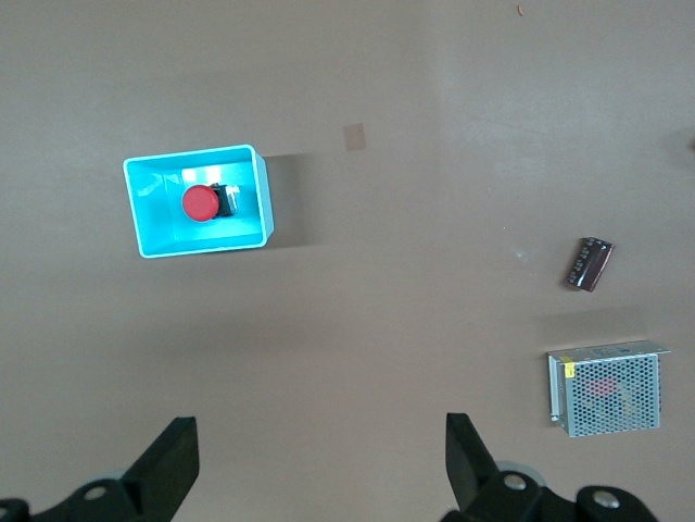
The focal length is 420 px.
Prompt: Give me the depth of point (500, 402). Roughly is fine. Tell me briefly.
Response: Approximately 56 centimetres.

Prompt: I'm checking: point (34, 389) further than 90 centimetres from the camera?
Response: No

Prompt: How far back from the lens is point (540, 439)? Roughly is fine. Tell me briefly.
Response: The camera is 56 centimetres from point (540, 439).

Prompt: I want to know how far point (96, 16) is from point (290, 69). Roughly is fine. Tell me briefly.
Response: Just about 24 centimetres.

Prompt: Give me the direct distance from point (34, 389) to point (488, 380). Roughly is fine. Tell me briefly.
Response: Best guess: 62 centimetres.

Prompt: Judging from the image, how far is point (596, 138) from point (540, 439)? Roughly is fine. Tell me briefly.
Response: Somewhere around 39 centimetres.

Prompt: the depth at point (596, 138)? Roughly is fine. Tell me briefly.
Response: Roughly 49 centimetres from the viewpoint.

